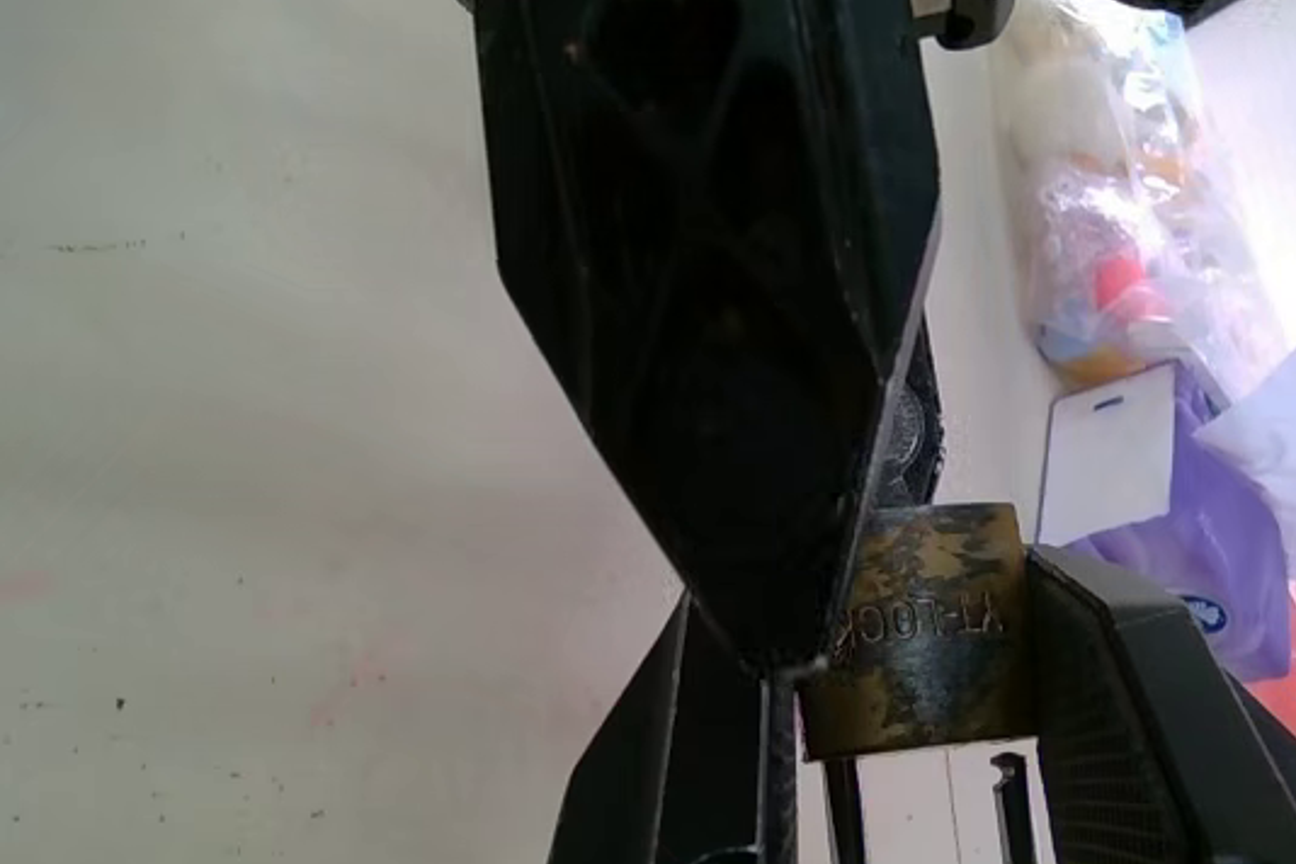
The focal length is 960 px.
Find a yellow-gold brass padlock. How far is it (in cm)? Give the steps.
Position in the image: (930, 666)
Edges: (908, 507), (919, 745)
Span in pixels = √((919 − 908)² + (745 − 507)²) = 238 px
Physical span ≈ 2.2 cm
Distance = focal length × physical span / span in pixels = 960 × 2.2 / 238 = 8.9 cm
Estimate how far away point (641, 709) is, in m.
0.069
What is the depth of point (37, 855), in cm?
11.9
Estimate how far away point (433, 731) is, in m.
0.159
